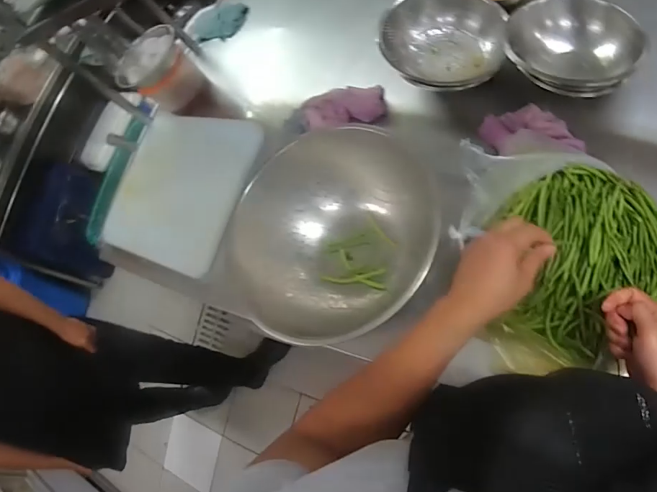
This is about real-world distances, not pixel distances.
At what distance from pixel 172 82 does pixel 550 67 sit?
92.1cm

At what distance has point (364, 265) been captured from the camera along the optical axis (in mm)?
745

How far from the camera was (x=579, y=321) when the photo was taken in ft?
1.583

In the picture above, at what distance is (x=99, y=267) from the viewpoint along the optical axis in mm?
2423

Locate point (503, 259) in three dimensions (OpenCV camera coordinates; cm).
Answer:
(18.1, 1.3, 43.5)

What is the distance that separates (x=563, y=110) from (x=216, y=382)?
5.123ft

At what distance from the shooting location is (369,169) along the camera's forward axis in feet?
2.461

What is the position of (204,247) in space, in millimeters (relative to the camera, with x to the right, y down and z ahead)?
(-263, 0, 917)

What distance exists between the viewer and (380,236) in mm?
739

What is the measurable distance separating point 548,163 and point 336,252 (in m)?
0.384

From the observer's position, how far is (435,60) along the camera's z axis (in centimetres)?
77.9

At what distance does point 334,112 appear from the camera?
2.779 feet

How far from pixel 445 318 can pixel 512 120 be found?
41.8 centimetres

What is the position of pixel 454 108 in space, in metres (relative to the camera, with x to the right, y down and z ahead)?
(0.316, -0.363, 1.083)

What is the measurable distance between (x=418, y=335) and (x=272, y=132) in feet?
1.984

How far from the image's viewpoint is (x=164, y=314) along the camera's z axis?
214.5 cm

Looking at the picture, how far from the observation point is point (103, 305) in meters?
2.515

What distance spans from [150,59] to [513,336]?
38.34 inches
